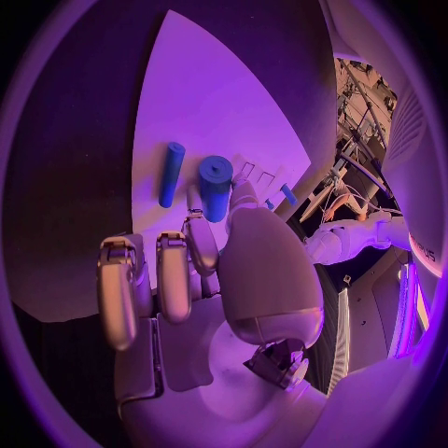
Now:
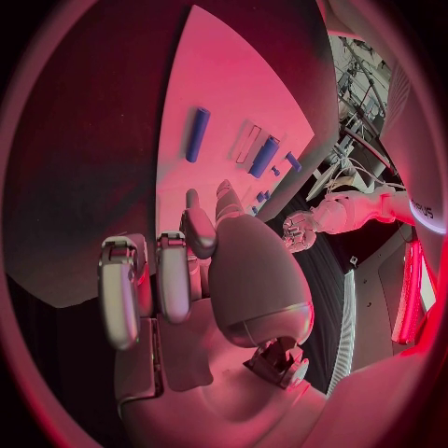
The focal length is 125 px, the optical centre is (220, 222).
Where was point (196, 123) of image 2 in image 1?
[168, 165]
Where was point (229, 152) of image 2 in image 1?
hidden
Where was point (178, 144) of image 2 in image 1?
[150, 186]
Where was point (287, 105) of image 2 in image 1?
[285, 136]
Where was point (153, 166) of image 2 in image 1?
[124, 209]
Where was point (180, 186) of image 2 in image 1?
[155, 228]
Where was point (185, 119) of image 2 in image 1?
[156, 157]
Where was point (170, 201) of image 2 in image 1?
[147, 241]
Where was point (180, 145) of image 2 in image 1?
[153, 187]
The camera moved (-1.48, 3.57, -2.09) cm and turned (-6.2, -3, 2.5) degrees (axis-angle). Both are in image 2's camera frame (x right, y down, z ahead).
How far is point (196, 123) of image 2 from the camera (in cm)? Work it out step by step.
Same point in image 1: (168, 165)
Lens distortion: too large to triangulate
Estimated depth ≈ 11.2 cm
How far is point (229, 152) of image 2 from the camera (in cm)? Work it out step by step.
Same point in image 1: hidden, so can't triangulate
Estimated depth ≈ 18.3 cm
